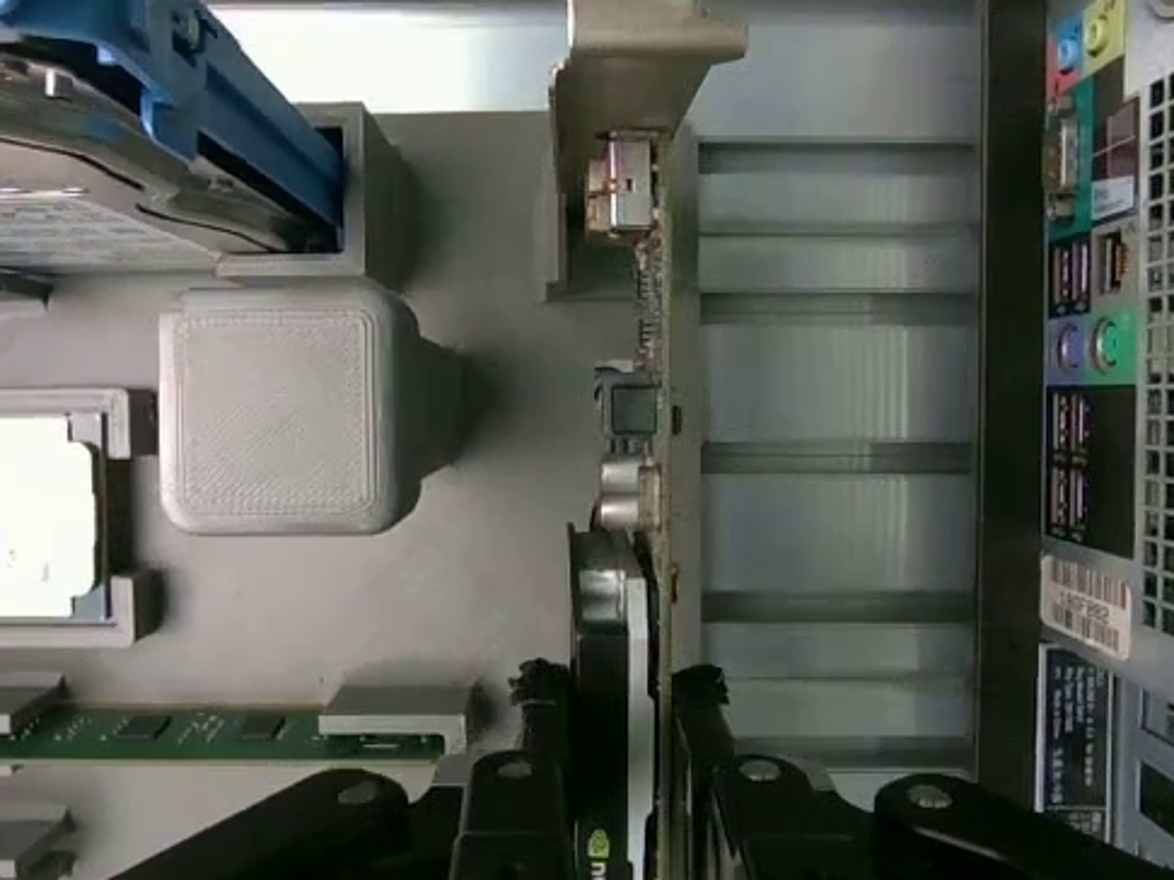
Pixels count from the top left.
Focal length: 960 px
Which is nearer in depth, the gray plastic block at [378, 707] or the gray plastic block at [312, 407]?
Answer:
The gray plastic block at [312, 407]
